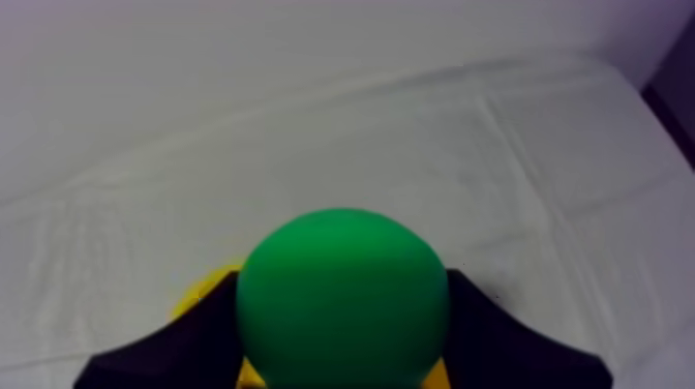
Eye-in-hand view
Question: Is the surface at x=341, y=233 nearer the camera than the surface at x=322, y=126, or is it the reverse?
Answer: The surface at x=341, y=233.

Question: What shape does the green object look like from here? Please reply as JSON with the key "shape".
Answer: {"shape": "rounded"}

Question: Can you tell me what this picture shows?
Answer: A smooth, rounded green object is held between dark gripper fingers above a pale, wrinkled cloth-like surface, with something yellow partly hidden behind it.

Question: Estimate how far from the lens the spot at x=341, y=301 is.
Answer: Approx. 9.9 cm.

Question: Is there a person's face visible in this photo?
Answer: No, there is no face in view.

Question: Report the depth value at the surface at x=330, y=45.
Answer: Approx. 39.8 cm.

